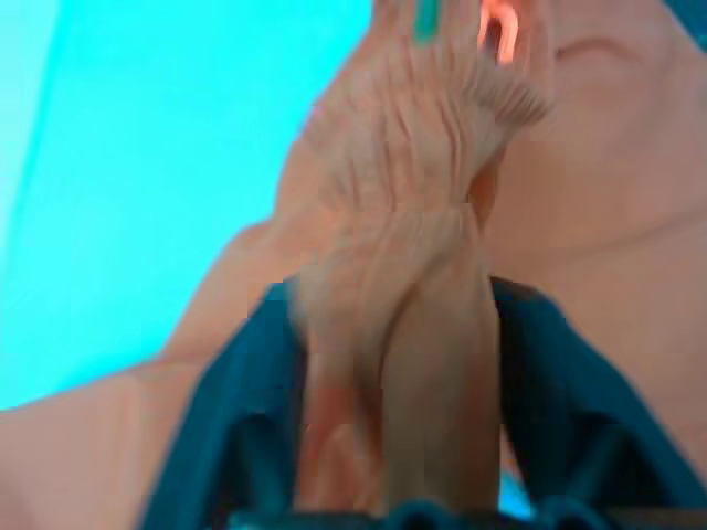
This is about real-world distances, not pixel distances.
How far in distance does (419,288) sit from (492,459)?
1.21 inches

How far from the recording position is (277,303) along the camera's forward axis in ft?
0.270

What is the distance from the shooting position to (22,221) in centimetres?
27.5

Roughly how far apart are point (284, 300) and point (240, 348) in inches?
0.49

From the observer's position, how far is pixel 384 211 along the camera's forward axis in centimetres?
8.3

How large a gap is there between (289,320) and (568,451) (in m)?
0.049

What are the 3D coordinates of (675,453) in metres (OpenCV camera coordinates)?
(0.046, 0.027, 0.061)

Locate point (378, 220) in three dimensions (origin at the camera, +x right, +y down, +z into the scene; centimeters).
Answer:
(0.5, -0.8, 8.2)

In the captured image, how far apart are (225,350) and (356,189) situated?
3.9 centimetres

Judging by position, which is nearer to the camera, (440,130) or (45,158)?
(440,130)

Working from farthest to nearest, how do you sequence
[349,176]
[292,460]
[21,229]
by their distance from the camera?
1. [21,229]
2. [349,176]
3. [292,460]

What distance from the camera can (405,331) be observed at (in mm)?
73

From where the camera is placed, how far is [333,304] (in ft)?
0.252

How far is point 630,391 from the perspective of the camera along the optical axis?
68 mm

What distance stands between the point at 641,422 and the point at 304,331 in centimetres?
5.4

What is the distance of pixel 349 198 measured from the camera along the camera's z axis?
0.087m

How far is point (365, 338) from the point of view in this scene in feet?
0.244

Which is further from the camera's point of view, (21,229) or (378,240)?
(21,229)

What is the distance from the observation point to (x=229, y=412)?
64mm

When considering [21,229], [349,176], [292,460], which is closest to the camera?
[292,460]

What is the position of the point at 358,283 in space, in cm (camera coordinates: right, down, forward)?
(0.1, 0.3, 7.6)
